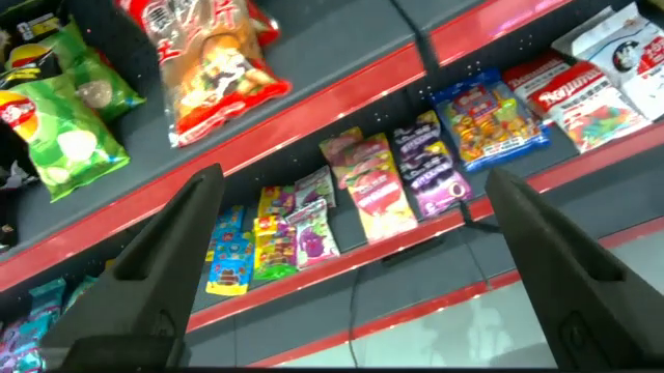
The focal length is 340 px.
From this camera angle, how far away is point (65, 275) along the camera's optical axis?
3.500 feet

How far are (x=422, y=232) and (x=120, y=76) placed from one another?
0.665 metres

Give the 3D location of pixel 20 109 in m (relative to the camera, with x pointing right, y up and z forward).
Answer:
(-0.438, 0.120, 0.485)

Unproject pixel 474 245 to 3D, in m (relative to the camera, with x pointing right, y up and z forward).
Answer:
(0.427, -0.153, 1.020)

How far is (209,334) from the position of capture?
122.6 cm

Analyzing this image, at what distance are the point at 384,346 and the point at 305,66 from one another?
0.906 m

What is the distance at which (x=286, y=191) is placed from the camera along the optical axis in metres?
0.903

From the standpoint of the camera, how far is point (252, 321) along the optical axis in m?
1.185

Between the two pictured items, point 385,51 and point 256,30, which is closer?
point 385,51

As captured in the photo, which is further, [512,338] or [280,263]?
[512,338]

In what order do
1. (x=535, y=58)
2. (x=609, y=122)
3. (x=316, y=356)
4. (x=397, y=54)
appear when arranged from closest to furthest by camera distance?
1. (x=397, y=54)
2. (x=609, y=122)
3. (x=535, y=58)
4. (x=316, y=356)

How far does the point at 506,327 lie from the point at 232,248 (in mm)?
778

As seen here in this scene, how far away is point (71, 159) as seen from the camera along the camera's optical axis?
51.6cm

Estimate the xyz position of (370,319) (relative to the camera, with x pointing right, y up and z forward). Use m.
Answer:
(0.121, -0.380, 1.038)

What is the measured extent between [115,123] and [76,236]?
21.5 centimetres

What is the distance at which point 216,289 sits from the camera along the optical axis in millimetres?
828

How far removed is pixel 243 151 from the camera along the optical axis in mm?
436

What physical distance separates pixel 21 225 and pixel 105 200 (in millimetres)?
210

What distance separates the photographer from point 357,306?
106.9cm

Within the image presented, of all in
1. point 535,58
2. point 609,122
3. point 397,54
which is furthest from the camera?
point 535,58

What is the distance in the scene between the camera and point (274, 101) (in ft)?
1.383

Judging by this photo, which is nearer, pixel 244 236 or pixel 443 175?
pixel 443 175

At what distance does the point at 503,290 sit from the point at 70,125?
1077 mm
